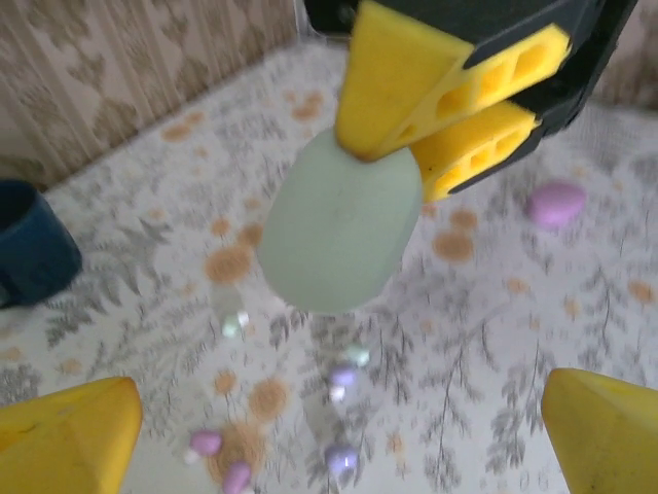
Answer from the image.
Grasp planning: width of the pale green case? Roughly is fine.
My estimate is 4 cm.
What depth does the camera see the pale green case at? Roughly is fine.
11 cm or so.
